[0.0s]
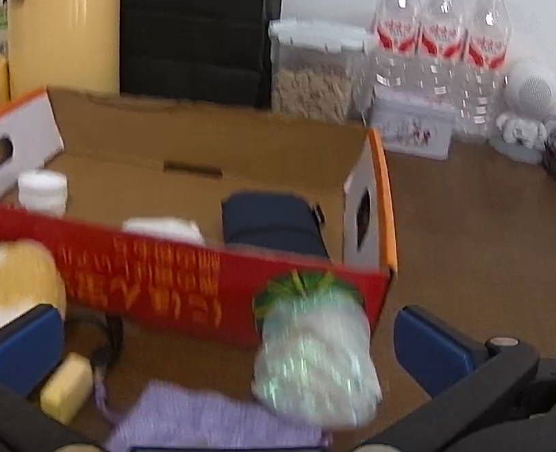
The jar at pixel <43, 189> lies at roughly 14 in from the camera.
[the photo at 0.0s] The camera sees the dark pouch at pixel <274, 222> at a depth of 14 in.
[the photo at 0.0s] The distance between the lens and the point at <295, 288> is 10 in.
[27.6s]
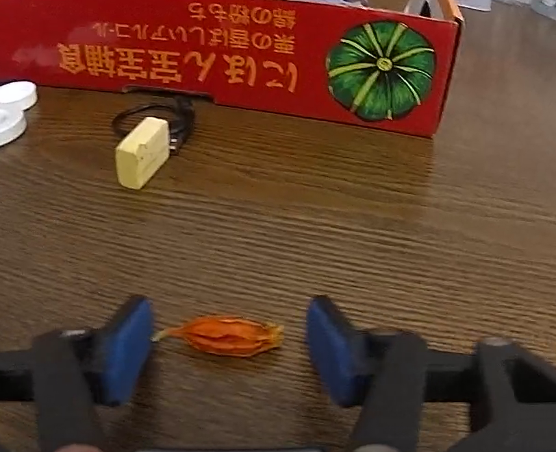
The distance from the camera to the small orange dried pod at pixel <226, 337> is 6 in.
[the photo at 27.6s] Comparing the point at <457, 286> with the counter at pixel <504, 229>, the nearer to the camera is the point at <457, 286>.
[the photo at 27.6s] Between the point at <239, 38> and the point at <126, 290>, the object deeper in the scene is the point at <239, 38>.
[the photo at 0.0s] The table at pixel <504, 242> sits 17 in from the camera.
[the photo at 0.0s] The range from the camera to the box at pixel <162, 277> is 11 in.
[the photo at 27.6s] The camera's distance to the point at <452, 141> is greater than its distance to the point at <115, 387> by 8 in.
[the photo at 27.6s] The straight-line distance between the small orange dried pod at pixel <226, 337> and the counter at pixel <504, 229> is 6 in.
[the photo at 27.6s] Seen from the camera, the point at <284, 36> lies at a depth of 10 in.
